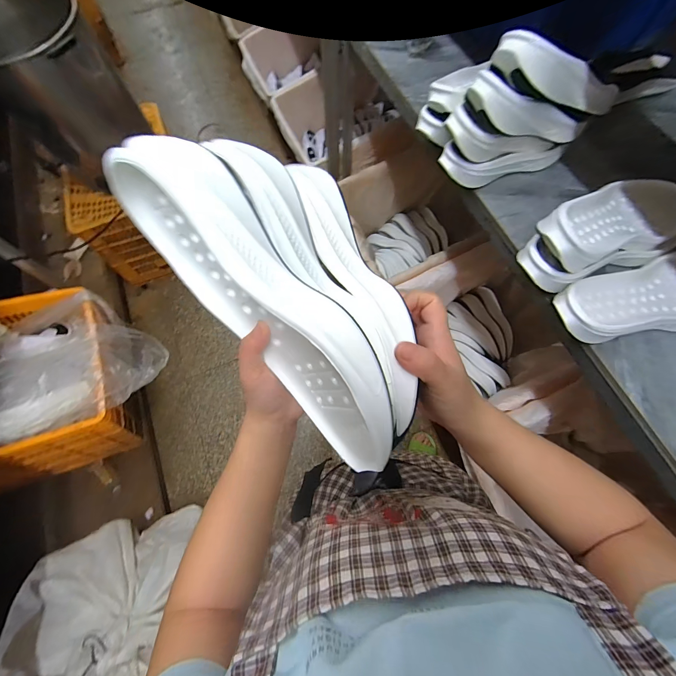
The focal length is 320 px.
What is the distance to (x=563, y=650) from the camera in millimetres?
155

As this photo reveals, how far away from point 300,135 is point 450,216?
824 millimetres

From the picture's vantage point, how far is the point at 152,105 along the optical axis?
58.96 inches

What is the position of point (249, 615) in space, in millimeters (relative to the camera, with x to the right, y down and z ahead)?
(-64, 199, 227)

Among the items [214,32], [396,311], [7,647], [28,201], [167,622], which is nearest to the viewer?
[396,311]

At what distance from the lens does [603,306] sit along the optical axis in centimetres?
46.2

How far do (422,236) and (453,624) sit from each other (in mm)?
1354

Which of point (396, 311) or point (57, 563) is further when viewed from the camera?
point (57, 563)

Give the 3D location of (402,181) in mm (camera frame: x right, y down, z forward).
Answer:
(285, -688, 1392)

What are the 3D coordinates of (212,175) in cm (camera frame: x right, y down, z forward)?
(-8.7, -11.3, 22.0)

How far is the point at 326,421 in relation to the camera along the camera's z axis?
28.1 centimetres

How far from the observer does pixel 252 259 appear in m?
0.227

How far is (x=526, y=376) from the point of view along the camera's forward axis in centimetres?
106.4

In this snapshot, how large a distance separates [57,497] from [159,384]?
507mm

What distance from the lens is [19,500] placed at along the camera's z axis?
3.378 ft

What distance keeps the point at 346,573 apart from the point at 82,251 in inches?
79.99

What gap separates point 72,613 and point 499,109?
1.453 m

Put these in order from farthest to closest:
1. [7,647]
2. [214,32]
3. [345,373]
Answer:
[214,32], [7,647], [345,373]

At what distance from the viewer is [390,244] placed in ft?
4.558

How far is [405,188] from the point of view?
1416 millimetres

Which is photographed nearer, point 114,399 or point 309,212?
point 309,212

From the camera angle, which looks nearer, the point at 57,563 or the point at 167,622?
the point at 167,622

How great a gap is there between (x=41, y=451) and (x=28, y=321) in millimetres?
425
